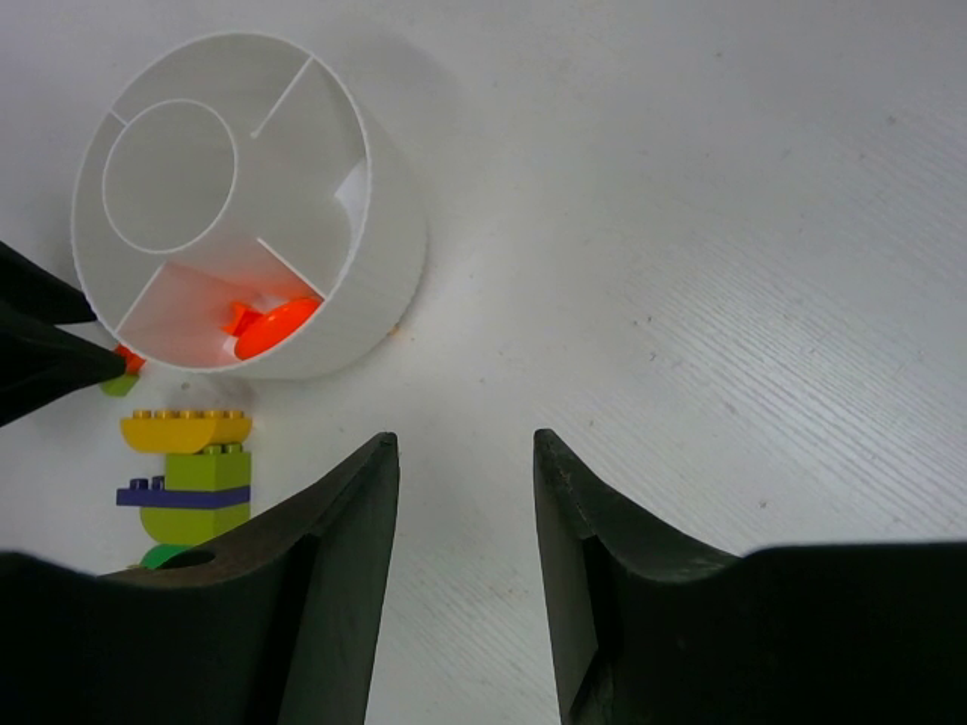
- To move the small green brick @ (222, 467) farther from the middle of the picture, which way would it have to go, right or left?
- Left.
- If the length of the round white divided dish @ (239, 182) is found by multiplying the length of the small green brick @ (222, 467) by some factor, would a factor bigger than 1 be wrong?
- No.
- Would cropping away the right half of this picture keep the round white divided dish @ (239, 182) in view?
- Yes.
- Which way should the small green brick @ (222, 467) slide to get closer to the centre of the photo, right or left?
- Right.
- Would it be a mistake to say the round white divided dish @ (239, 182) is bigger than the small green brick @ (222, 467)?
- No.
